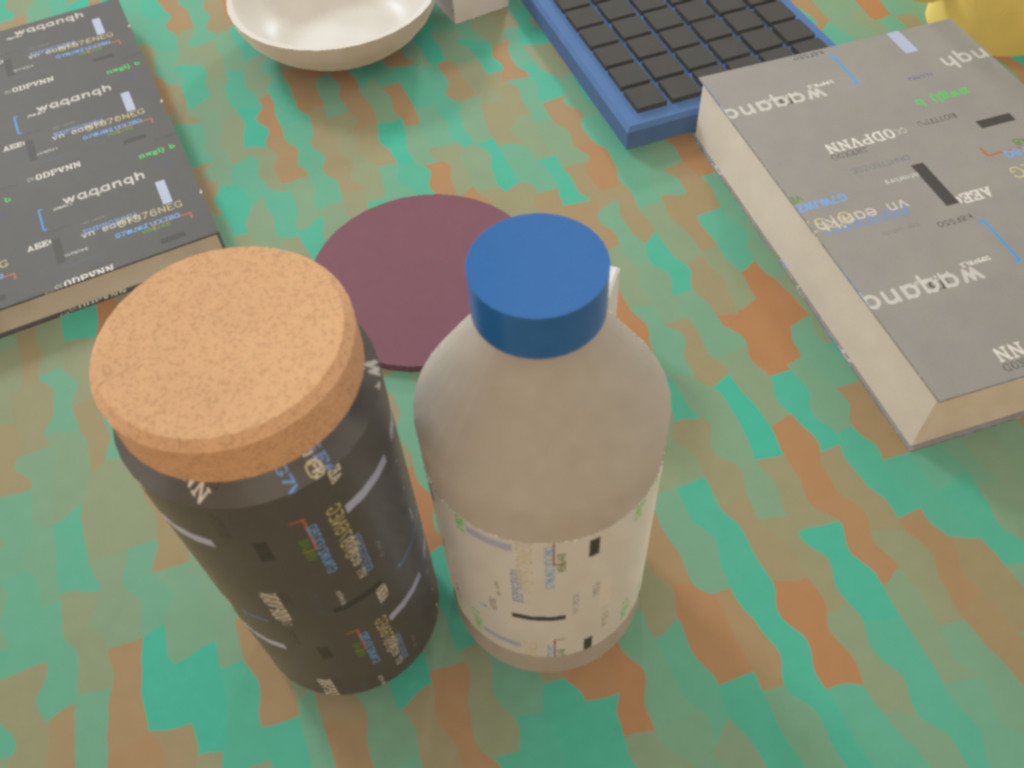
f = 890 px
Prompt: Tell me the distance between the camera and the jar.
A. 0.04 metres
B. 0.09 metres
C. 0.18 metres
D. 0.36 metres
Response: C

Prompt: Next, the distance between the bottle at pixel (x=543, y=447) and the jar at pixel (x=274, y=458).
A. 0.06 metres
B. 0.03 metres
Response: A

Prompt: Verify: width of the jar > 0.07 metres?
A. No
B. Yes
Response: A

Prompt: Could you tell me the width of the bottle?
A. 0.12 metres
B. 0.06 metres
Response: B

